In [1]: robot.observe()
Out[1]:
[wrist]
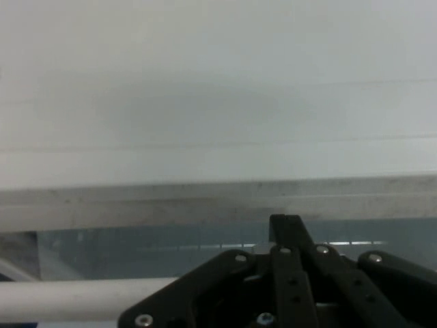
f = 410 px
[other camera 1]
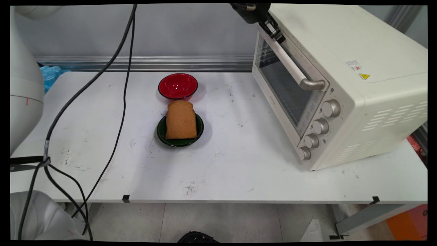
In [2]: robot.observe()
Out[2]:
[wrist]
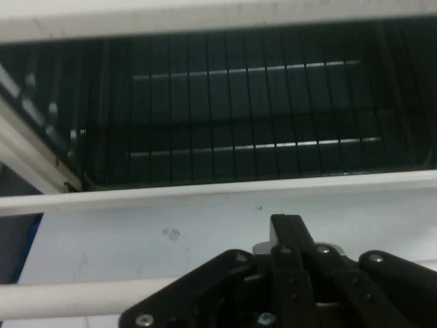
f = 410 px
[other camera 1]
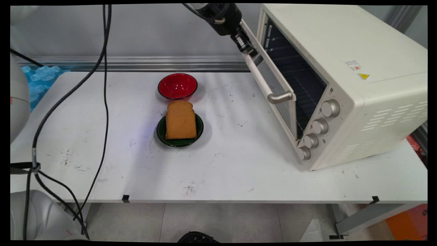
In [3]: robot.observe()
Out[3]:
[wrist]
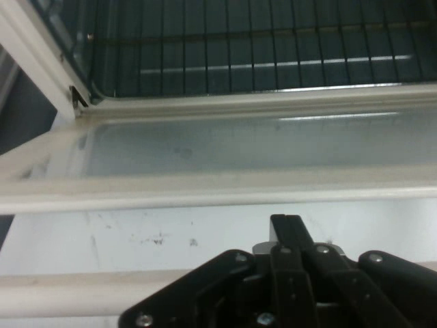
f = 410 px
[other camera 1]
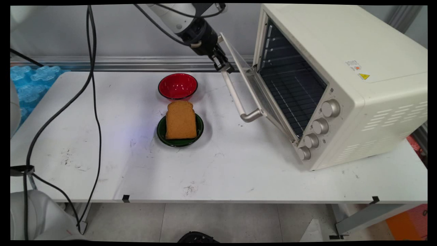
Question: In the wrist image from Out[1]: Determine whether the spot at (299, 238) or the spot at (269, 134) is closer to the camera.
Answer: the spot at (299, 238)

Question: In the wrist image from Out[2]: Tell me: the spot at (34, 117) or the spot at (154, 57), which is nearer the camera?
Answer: That would be the spot at (34, 117).

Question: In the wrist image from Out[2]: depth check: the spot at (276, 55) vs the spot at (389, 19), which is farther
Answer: The spot at (276, 55) sits farther back.

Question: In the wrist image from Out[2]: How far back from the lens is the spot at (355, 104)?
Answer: About 50.3 cm from the camera.

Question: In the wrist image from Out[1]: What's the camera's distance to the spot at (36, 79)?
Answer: About 22.6 cm.

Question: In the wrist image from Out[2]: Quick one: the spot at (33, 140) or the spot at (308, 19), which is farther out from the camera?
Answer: I'd go with the spot at (33, 140).

